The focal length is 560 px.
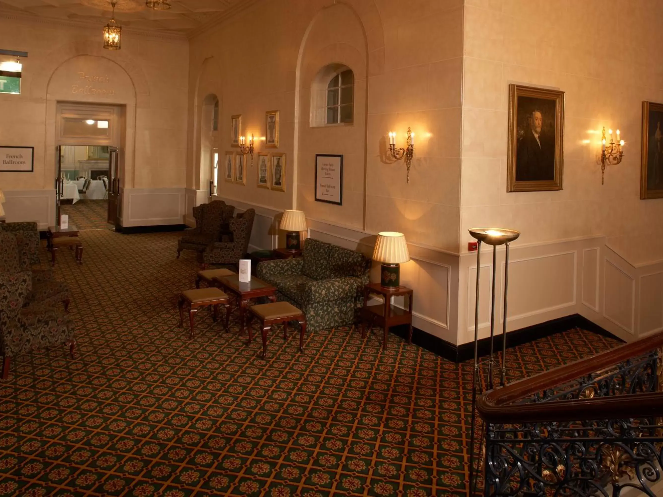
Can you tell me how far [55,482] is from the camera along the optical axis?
362cm

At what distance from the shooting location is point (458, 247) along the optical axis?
20.0 feet

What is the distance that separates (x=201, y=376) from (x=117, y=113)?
10782 millimetres

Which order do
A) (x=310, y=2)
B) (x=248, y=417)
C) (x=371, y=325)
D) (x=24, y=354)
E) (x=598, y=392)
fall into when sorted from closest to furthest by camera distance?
(x=598, y=392)
(x=248, y=417)
(x=24, y=354)
(x=371, y=325)
(x=310, y=2)

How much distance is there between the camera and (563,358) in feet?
20.8

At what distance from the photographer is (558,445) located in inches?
107

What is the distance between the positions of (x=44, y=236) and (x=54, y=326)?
28.2 feet

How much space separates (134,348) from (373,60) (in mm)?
4549

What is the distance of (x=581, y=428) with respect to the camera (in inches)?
91.3

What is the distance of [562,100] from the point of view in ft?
22.6

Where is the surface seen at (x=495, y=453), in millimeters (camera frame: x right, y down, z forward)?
(780, 976, 2684)

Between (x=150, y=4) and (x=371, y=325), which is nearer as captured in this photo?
(x=371, y=325)

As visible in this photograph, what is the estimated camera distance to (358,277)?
7121mm

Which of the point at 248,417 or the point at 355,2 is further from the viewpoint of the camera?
the point at 355,2

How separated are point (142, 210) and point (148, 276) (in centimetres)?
510

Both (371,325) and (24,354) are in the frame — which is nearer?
(24,354)

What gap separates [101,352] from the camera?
6042mm

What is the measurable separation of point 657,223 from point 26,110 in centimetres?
1280

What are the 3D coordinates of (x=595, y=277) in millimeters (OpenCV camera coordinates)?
(3529, 388, 7582)

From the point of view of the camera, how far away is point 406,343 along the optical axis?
6.69m

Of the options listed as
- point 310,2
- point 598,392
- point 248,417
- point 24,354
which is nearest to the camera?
point 598,392

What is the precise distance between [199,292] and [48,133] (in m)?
8.44

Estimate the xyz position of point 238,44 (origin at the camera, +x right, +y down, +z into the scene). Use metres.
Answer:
(-1.88, -4.10, 11.25)
